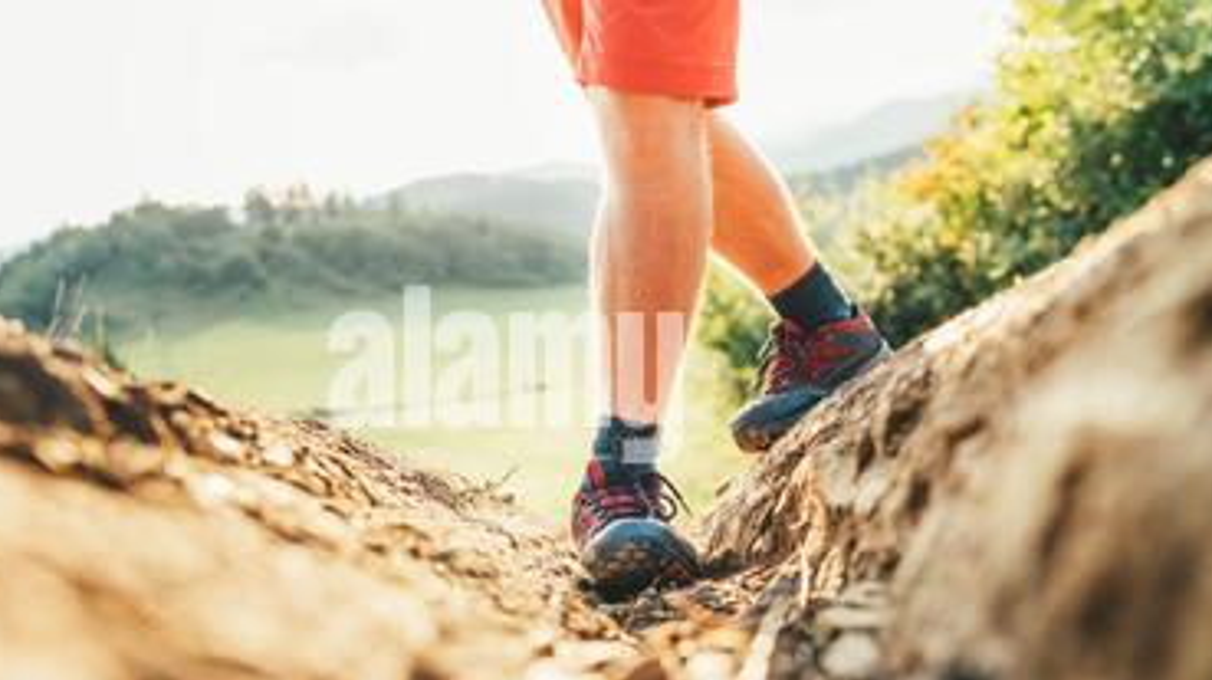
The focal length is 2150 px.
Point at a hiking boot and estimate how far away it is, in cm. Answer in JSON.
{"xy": [806, 376], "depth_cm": 243.5}
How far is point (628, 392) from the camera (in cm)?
210.2
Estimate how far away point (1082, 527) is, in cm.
129.1
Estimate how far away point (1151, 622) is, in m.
1.243
